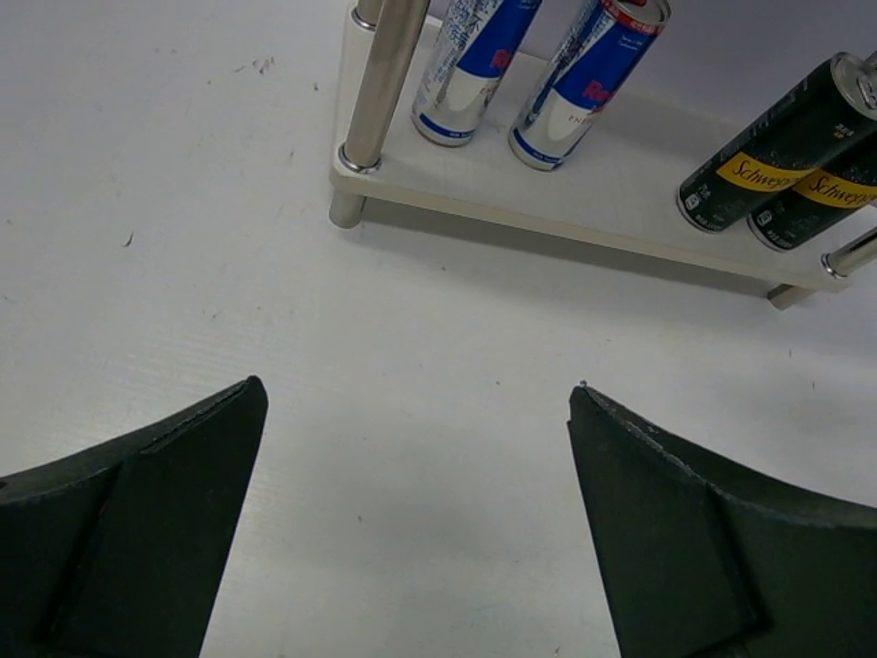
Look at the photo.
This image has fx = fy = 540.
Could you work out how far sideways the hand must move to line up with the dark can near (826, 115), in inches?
10.3 inches right

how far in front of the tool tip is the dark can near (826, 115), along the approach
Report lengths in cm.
25.6 centimetres

